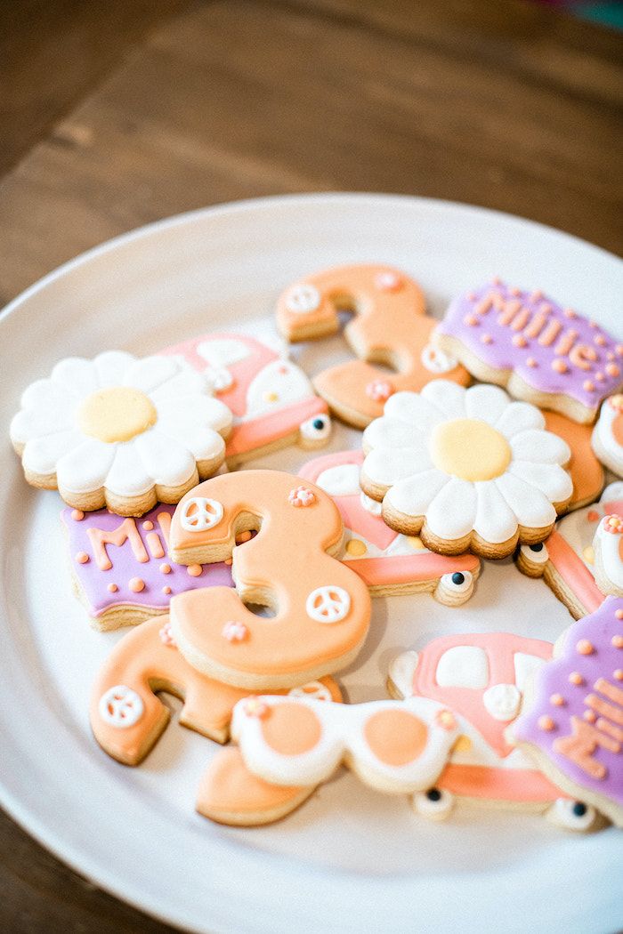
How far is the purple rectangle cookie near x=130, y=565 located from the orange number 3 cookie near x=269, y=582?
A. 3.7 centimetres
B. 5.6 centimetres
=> B
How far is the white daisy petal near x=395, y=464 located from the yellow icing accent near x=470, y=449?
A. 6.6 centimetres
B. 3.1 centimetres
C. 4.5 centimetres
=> B
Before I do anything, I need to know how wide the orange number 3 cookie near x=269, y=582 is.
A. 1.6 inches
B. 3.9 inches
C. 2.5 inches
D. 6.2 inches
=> C
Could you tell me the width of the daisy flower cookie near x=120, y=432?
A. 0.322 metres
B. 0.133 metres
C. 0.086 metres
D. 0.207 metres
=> C
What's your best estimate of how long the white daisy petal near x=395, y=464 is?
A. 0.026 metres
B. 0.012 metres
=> A
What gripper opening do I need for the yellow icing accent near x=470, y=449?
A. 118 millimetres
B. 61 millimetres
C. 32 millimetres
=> C
